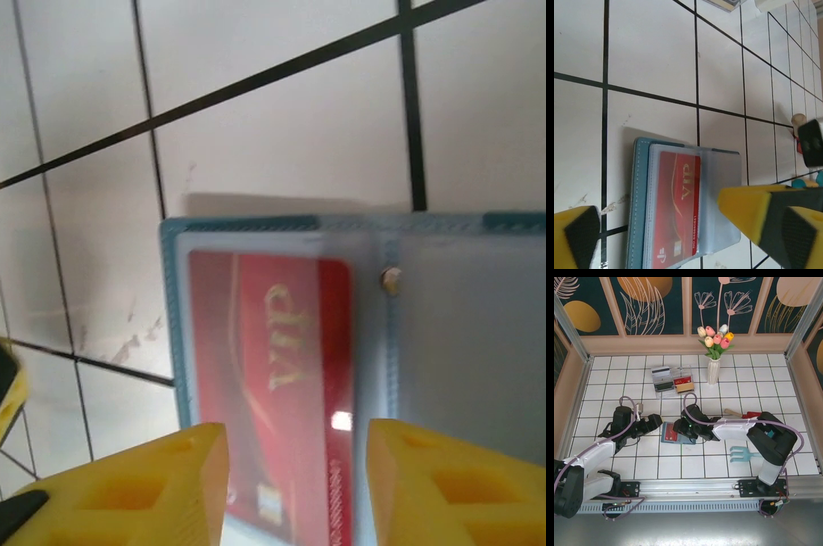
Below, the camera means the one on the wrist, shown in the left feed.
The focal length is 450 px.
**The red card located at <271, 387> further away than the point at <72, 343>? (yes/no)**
no

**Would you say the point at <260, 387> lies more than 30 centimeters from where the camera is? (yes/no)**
no

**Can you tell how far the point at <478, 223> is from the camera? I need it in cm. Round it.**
approx. 9 centimeters

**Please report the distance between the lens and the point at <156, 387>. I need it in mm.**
approx. 191 millimeters

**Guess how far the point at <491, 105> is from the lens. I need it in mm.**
approx. 88 millimeters

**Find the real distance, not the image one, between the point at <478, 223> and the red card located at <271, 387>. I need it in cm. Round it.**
approx. 7 centimeters

